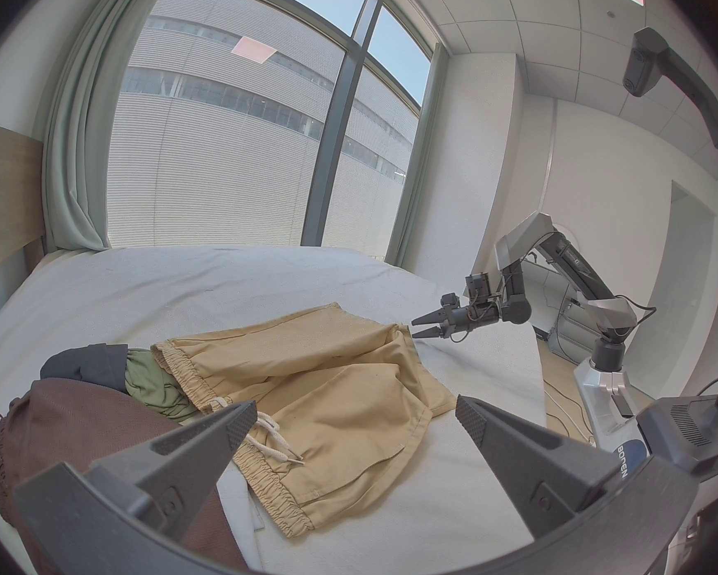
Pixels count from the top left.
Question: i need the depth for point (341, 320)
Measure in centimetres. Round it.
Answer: 54

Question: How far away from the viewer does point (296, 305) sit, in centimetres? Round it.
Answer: 58

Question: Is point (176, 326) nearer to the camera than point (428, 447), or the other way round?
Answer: point (428, 447)

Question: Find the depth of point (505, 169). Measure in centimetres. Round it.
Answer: 172

